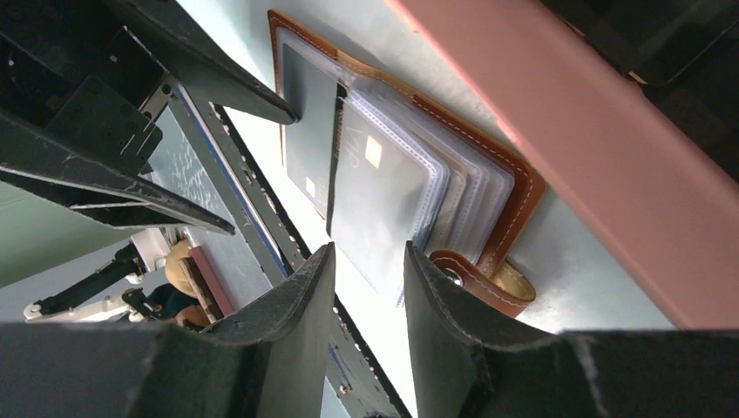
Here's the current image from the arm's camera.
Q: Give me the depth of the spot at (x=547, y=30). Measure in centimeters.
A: Approx. 8.5 centimeters.
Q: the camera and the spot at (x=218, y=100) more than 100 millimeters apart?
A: Yes.
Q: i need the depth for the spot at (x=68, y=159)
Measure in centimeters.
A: Approx. 14.7 centimeters.
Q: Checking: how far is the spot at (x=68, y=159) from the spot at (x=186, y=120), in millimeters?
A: Approx. 269 millimeters.
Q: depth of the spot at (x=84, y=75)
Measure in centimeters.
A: Approx. 17.2 centimeters.
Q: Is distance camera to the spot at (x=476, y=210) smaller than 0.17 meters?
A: Yes.
